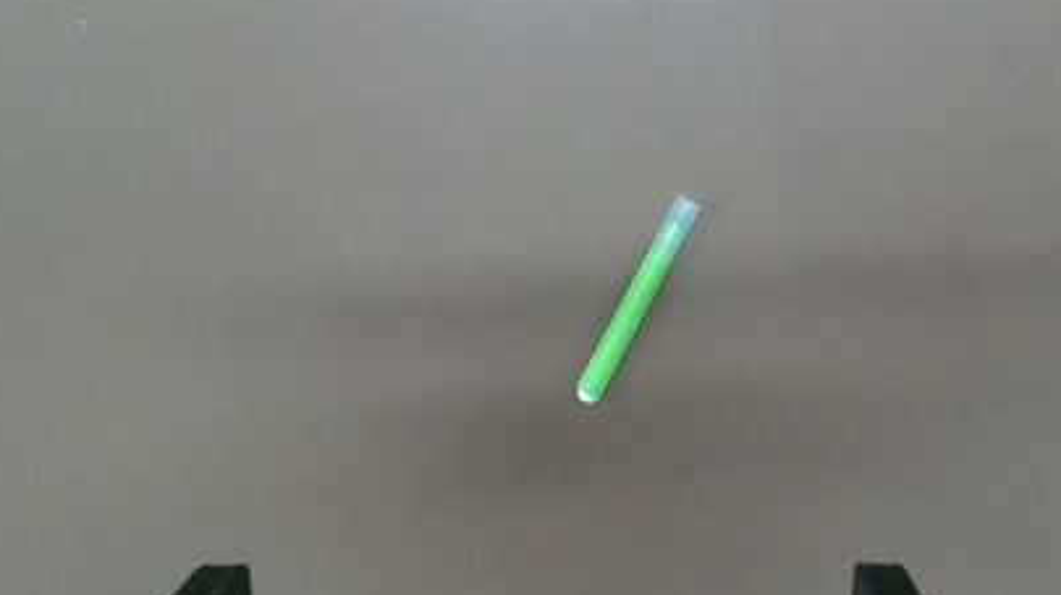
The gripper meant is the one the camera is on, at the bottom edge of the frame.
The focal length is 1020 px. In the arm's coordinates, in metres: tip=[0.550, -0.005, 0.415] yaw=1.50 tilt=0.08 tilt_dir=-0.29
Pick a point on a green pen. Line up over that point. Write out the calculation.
Green pen: at (648, 281)
Where the gripper would land: (613, 191)
Gap right in the picture ~ 0.019 m
Gap up in the picture ~ -0.051 m
Picture right, in the arm's axes = (cos(yaw), sin(yaw)) = (cos(1.50), sin(1.50)) = (0.071, 0.997)
Picture up, in the arm's axes = (-sin(yaw), cos(yaw)) = (-0.997, 0.071)
Move = gap right * picture right + gap up * picture up = 0.019 * (0.071, 0.997) + (-0.051) * (-0.997, 0.071) = (0.052, 0.015) m
Goal = tip + move = (0.550, -0.005) + (0.052, 0.015) = (0.602, 0.010) m
Distance to move = sqrt(0.052**2 + 0.015**2) = 0.054 m
Lined up before moving (within 0.02 m)? 0.054 >= 0.02, so no
